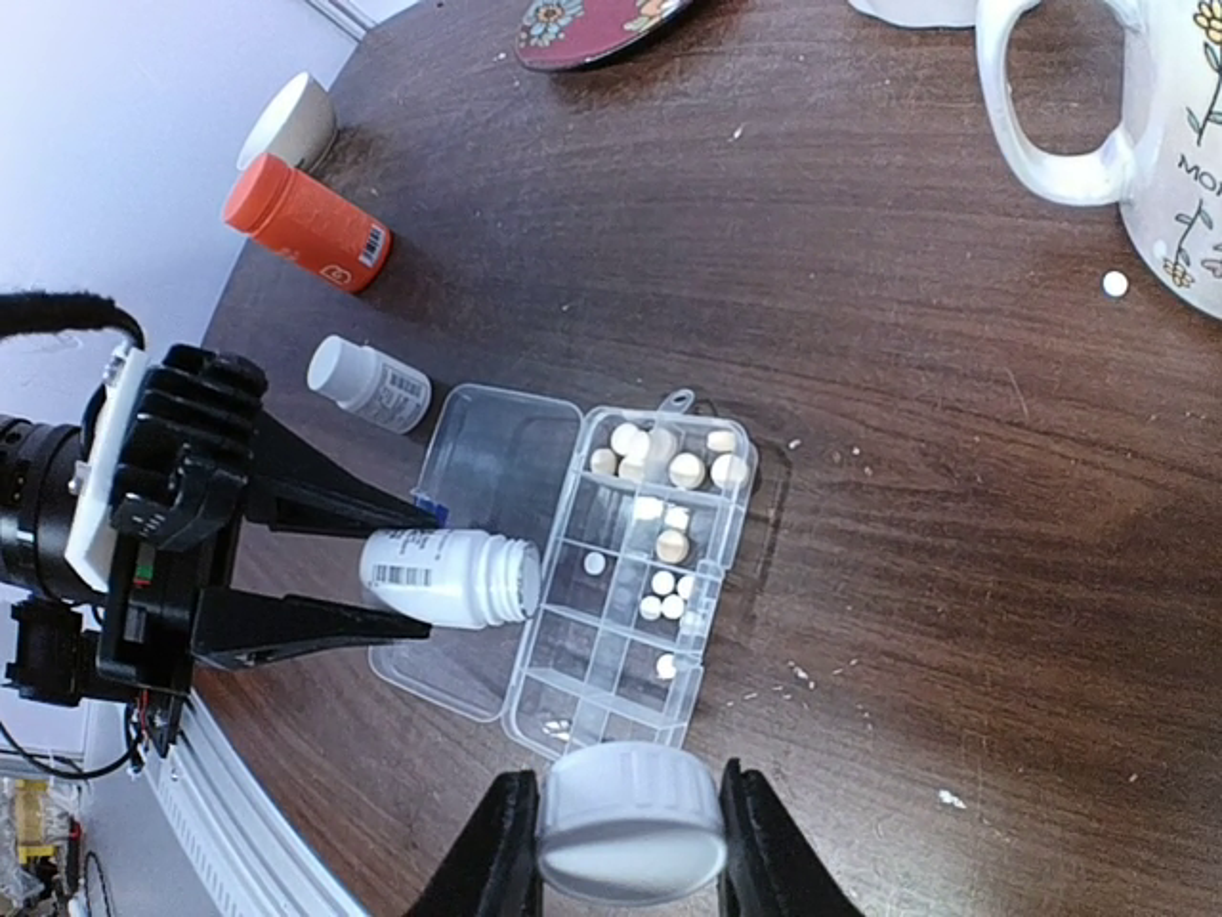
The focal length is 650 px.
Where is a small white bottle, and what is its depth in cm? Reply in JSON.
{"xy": [375, 386], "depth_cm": 29.6}
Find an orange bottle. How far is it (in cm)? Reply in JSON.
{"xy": [281, 209], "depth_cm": 33.2}
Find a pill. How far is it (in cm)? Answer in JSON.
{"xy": [684, 469], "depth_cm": 22.5}
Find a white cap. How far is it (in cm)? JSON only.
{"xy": [631, 822], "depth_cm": 7.6}
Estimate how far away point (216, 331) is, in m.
0.571
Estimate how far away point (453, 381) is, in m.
0.320
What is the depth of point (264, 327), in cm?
49.0
